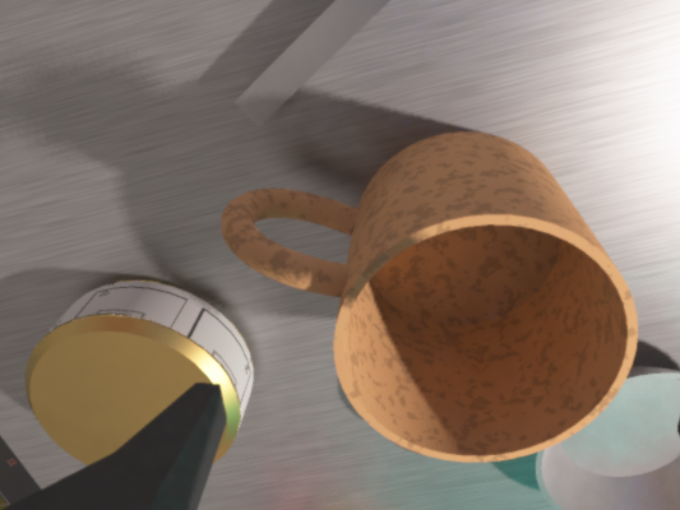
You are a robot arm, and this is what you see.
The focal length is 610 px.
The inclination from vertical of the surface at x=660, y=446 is 90 deg.
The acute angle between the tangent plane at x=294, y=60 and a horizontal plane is 0 deg.
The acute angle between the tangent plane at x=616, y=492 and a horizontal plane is 57 deg.
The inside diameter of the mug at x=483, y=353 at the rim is 3 inches.
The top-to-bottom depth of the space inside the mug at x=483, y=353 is 3 inches.
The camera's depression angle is 63 deg.
